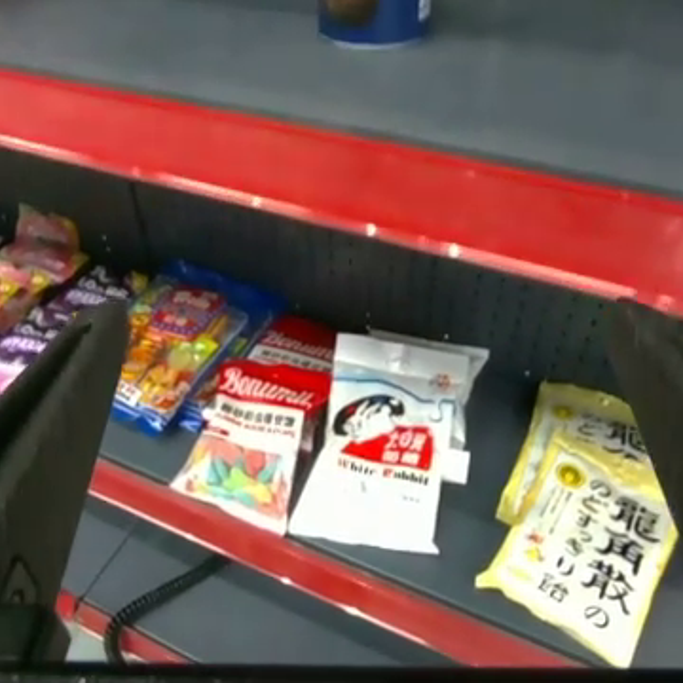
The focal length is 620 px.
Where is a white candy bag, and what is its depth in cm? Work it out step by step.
Location: (370, 494)
Opposite edges: (362, 542), (396, 344)
Apparent size = √((396 - 362)² + (542 - 344)²) = 201 px
Actual size ≈ 20.9 cm
Distance from the camera = focal length × actual size / apparent size = 620 × 20.9 / 201 = 64.5 cm
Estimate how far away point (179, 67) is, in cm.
33.7
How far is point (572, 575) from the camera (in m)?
0.54
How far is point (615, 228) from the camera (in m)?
0.24
